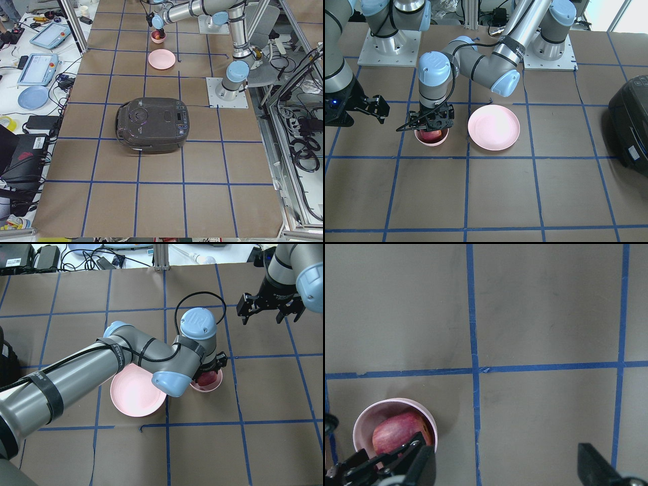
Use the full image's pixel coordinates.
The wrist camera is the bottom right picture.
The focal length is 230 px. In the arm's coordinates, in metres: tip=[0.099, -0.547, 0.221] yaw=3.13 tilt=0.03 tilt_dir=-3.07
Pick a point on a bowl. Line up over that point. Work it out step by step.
Bowl: at (370, 413)
Where the gripper would land: (492, 388)
Error right in the image ≈ -0.178 m
Error up in the image ≈ -0.025 m
Image right, in the arm's axes = (cos(yaw), sin(yaw)) = (cos(3.13), sin(3.13)) = (-1.000, 0.012)
Image up, in the arm's axes = (-sin(yaw), cos(yaw)) = (-0.012, -1.000)
Move = error right * image right + error up * image up = -0.178 * (-1.000, 0.012) + (-0.025) * (-0.012, -1.000) = (0.178, 0.023) m
New position = tip + move = (0.099, -0.547) + (0.178, 0.023) = (0.277, -0.524) m
Distance to move = sqrt(0.178^2 + 0.023^2) = 0.179 m
Lined up before the move (within 0.02 m)? 0.179 >= 0.02, so no
